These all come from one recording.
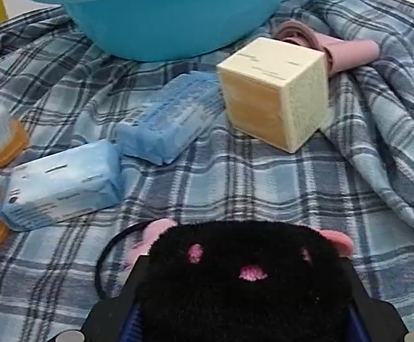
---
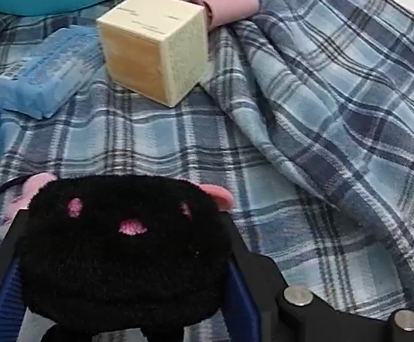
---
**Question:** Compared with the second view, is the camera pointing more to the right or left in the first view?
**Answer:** Left

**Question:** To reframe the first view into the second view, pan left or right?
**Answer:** Right

